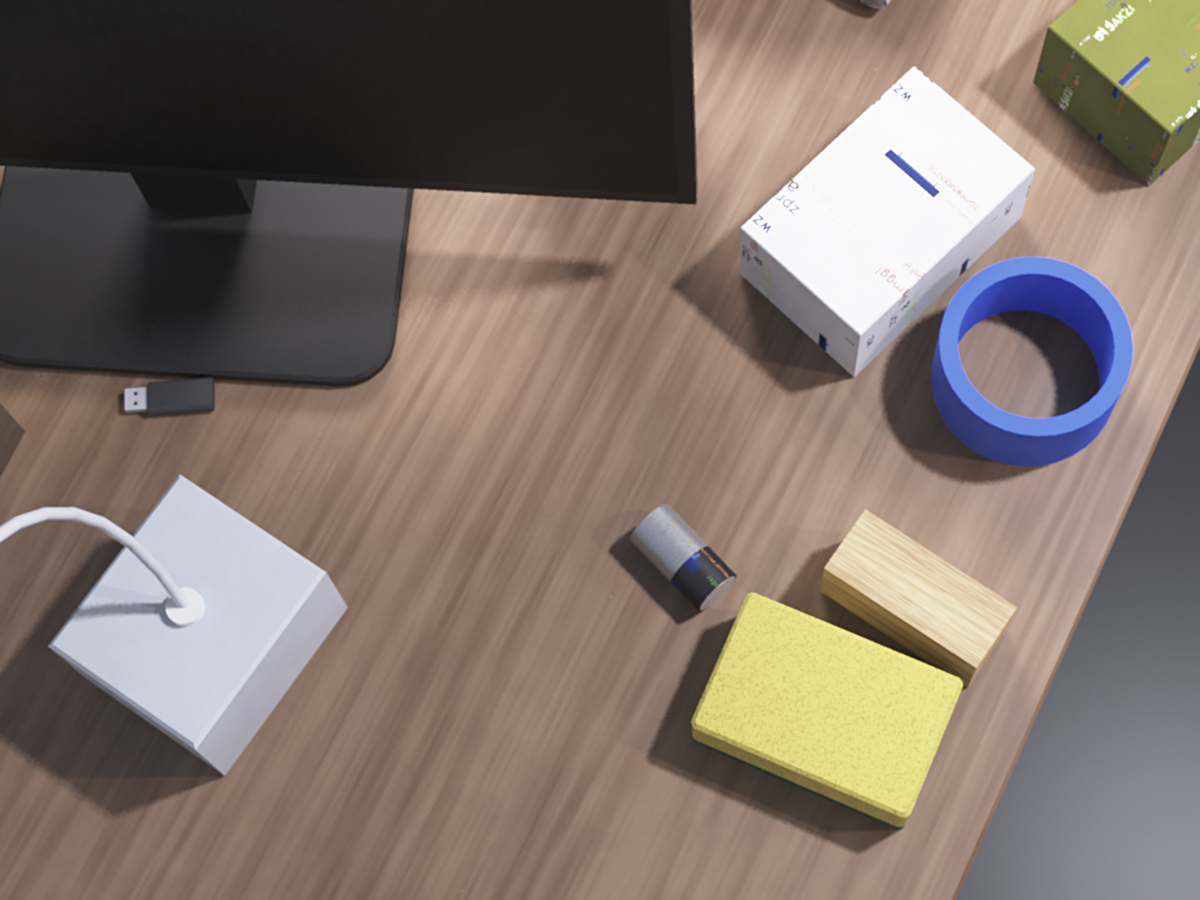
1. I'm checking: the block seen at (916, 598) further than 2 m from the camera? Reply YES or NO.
NO.
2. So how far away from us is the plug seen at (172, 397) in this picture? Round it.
Around 1.18 m.
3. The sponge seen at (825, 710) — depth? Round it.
Around 1.08 m.
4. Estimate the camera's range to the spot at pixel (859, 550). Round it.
Around 1.10 m.
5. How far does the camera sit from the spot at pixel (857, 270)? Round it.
Around 1.13 m.
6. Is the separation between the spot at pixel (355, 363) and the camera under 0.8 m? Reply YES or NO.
NO.
